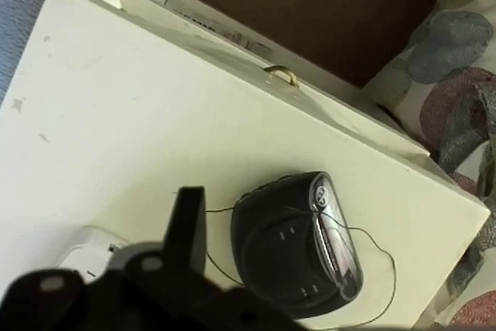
Operator: Edge to edge, how wide is the black clock radio?
1) 0.109 m
2) 0.065 m
Robot: 1
Operator: So how far away from us is the nightstand in this picture?
1) 1.017 m
2) 0.258 m
3) 0.512 m
4) 0.130 m
Robot: 3
Operator: Report the depth value at the black clock radio.
1) 0.497 m
2) 0.819 m
Robot: 1
